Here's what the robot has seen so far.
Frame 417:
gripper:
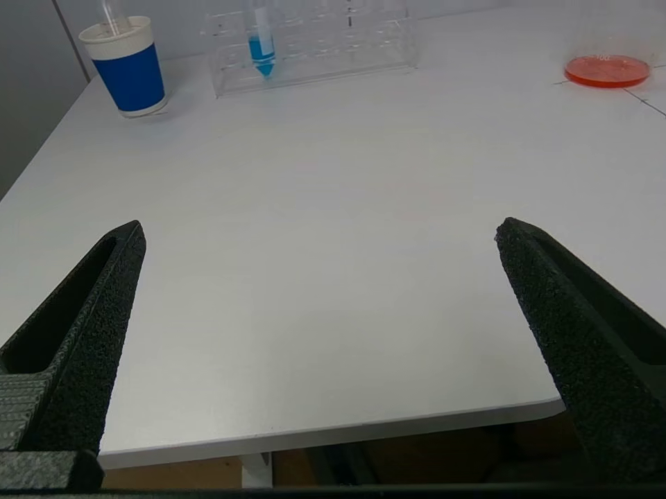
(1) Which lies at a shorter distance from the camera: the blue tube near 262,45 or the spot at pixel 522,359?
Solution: spot at pixel 522,359
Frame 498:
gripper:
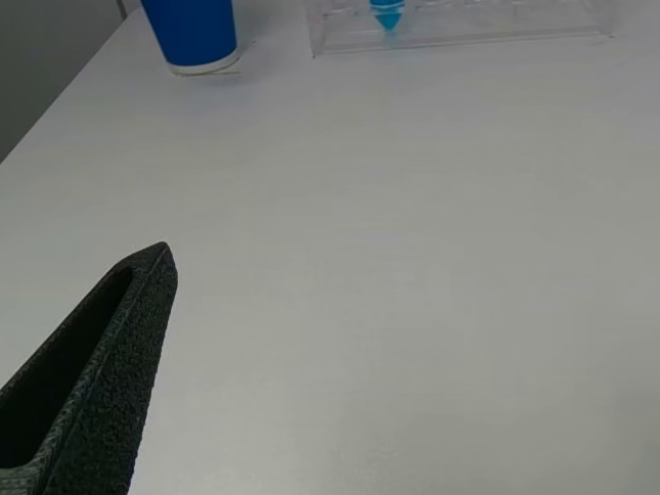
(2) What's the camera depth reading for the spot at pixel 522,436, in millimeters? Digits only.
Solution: 237
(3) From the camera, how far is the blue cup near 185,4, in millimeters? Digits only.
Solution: 505
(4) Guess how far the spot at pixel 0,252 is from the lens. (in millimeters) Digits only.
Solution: 381
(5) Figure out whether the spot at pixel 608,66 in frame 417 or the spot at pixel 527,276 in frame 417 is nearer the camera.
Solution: spot at pixel 527,276 in frame 417
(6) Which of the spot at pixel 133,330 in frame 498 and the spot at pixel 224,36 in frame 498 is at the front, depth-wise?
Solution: spot at pixel 133,330 in frame 498
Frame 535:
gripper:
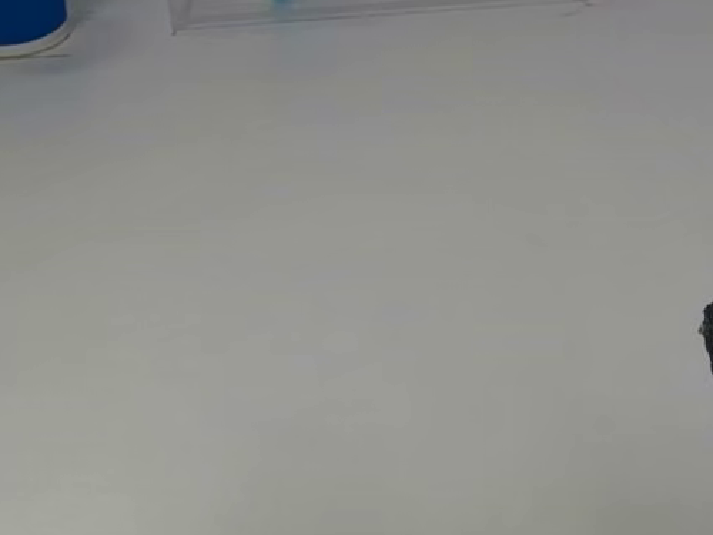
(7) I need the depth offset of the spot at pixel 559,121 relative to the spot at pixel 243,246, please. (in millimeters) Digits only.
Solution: 69
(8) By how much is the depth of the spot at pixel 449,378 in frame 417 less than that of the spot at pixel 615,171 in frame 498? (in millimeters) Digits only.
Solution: 125
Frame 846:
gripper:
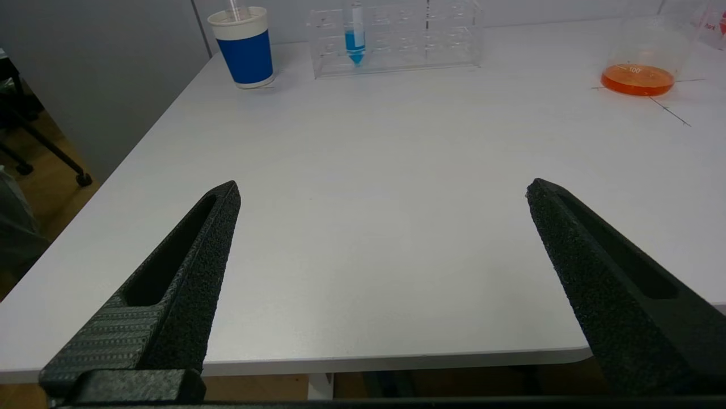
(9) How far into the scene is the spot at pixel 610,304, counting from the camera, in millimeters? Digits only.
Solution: 81
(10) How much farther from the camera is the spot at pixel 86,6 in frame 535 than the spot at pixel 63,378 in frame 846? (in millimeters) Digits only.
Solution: 520
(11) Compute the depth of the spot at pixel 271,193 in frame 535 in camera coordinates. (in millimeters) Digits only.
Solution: 391
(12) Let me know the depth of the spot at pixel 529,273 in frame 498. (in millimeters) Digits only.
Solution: 304
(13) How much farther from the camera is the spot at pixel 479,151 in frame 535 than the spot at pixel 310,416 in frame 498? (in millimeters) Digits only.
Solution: 153
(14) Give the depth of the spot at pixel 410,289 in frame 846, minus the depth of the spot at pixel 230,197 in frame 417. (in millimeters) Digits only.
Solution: -118
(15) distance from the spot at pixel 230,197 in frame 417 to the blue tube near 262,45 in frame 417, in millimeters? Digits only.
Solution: 241
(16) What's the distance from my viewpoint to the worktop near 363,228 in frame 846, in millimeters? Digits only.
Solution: 295
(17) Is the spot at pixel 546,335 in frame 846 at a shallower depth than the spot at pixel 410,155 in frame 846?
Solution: Yes.
